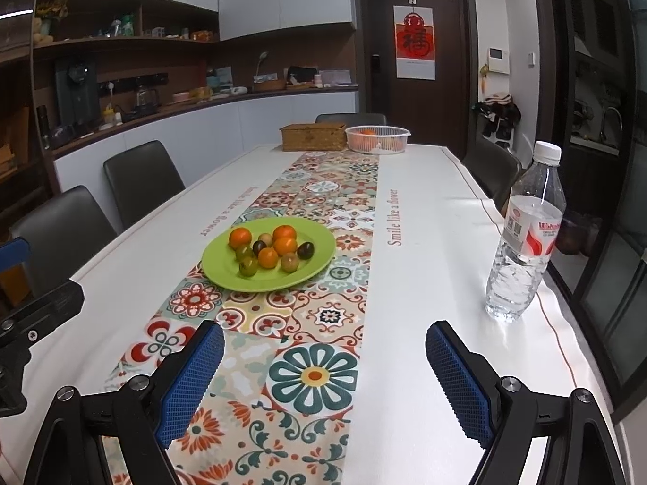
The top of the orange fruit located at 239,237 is 3.7 cm above the tabletop.
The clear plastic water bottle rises 21.4 cm from the tabletop.
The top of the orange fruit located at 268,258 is 3.1 cm above the tabletop.
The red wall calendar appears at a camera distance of 187.1 cm.
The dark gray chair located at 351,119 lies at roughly 135.6 cm from the camera.
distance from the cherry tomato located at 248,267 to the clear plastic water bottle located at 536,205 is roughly 38.0 cm
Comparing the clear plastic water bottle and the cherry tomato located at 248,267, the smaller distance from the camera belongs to the clear plastic water bottle.
